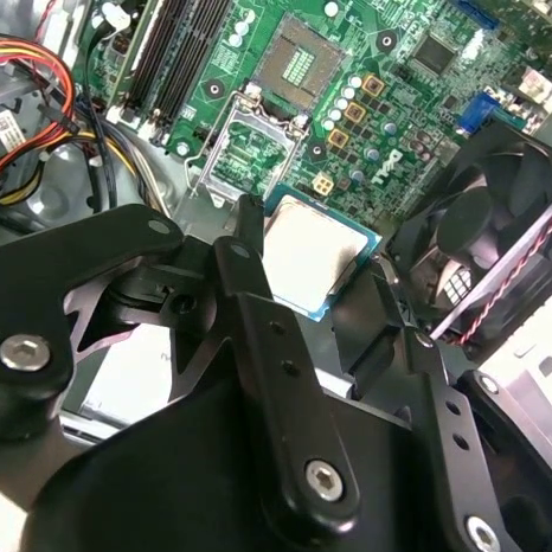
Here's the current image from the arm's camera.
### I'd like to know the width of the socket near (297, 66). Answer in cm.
~4.3 cm

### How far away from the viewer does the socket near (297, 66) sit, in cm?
~27.9 cm

